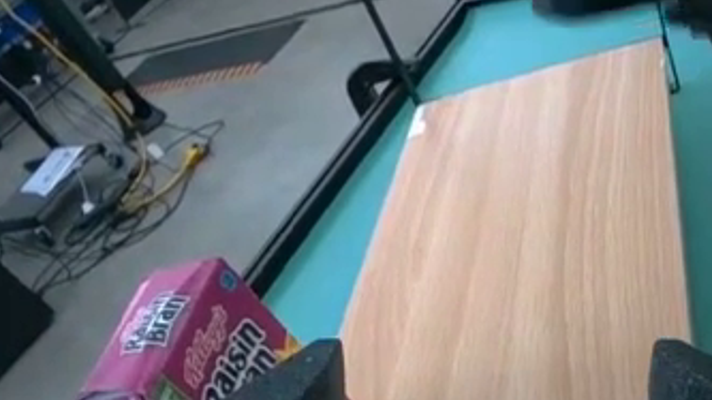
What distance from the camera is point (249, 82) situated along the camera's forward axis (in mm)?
3644

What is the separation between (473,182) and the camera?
1.483 ft

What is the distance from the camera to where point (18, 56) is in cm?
386.6

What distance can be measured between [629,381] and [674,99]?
27.5 cm

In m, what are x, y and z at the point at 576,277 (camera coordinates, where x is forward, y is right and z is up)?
(0.345, 0.114, -0.040)

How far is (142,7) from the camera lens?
224.17 inches

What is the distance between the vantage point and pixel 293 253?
565mm

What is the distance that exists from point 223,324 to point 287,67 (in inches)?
132.70

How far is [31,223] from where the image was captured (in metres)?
3.168

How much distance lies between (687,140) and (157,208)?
276.3cm

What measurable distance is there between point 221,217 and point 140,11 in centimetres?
360.6

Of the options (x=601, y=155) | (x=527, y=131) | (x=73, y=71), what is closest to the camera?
(x=601, y=155)

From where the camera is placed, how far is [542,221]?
391 millimetres

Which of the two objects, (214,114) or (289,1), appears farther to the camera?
(289,1)

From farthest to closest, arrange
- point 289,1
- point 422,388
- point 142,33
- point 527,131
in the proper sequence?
point 142,33 > point 289,1 > point 527,131 > point 422,388

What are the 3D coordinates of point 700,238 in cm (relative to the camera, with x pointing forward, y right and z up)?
(37.6, 19.7, -2.2)

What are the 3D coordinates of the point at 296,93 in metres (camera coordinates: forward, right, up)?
(3.240, -0.259, 0.479)

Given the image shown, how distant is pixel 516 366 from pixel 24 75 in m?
4.068

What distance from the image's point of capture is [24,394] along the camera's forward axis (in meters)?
2.367

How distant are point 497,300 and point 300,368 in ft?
0.924

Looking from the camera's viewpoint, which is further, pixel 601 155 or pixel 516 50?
pixel 516 50

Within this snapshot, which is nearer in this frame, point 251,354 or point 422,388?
point 251,354

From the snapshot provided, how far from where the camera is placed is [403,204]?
0.472m
